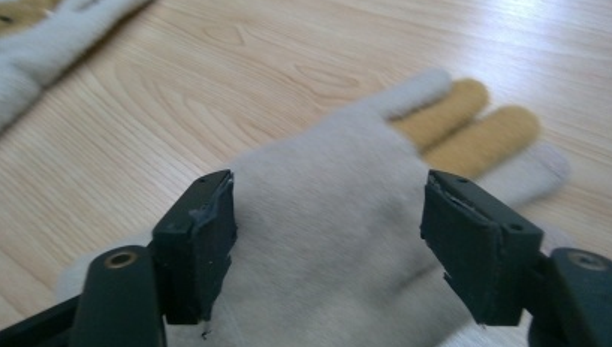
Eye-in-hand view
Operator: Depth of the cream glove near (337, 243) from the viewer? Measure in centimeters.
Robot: 10.3 centimeters
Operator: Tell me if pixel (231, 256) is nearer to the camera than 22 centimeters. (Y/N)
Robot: Y
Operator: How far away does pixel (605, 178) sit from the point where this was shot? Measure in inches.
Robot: 5.5 inches
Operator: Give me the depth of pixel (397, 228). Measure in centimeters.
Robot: 10.8 centimeters
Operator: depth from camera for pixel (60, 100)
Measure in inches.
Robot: 6.9 inches
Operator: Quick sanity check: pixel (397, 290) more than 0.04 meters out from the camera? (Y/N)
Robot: Y
